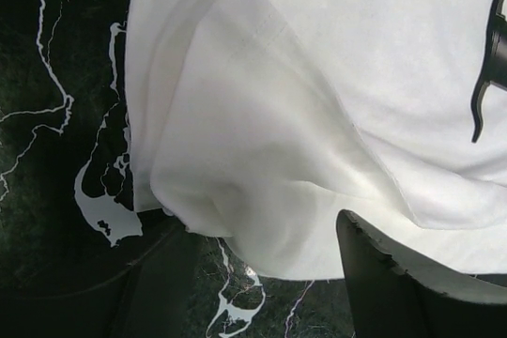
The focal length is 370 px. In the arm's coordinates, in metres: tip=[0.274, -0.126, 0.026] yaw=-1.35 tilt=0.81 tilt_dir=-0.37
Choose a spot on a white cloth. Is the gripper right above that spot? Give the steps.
White cloth: pixel (300, 82)
Spot straight below the gripper: (252, 212)
Error right in the image: about 0.022 m
Error up in the image: about 0.056 m
Image right, in the arm's axes = (cos(yaw), sin(yaw)) = (cos(-1.35), sin(-1.35)) = (0.219, -0.976)
Image up, in the arm's axes = (-sin(yaw), cos(yaw)) = (0.976, 0.219)
Move = error right * image right + error up * image up = 0.022 * (0.219, -0.976) + 0.056 * (0.976, 0.219) = (0.059, -0.009) m
Target = tip + move = (0.274, -0.126) + (0.059, -0.009) = (0.333, -0.135) m
Length of the move = sqrt(0.059^2 + (-0.009)^2) = 0.060 m
Lined up (within 0.02 m)? 0.060 >= 0.02, so no
